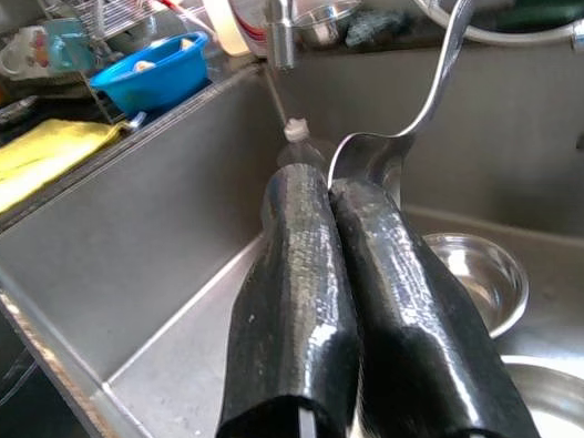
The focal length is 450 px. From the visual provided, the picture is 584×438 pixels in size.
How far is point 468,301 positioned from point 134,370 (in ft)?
1.831

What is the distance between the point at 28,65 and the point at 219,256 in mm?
561

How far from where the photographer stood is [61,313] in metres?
0.485

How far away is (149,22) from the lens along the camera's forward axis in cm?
69.7

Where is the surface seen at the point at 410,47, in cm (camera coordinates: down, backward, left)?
(-17.2, -44.3, -11.9)

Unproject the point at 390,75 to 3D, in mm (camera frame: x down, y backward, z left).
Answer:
(-155, -483, -108)

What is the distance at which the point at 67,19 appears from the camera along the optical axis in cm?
67.5

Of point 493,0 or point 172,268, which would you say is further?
point 172,268

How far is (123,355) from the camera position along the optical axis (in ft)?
1.808

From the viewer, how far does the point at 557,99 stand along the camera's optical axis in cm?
38.3

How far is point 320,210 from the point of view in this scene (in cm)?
7.4

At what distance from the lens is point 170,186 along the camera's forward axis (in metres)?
0.545

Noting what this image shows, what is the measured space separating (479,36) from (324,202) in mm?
369

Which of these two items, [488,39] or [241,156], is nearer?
[488,39]

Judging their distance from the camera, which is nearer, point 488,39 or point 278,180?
point 278,180

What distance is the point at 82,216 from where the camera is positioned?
18.90 inches

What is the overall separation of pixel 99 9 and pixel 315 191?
683mm

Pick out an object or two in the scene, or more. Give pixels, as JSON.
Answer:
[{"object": "shiny curved spoon", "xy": [371, 153]}]
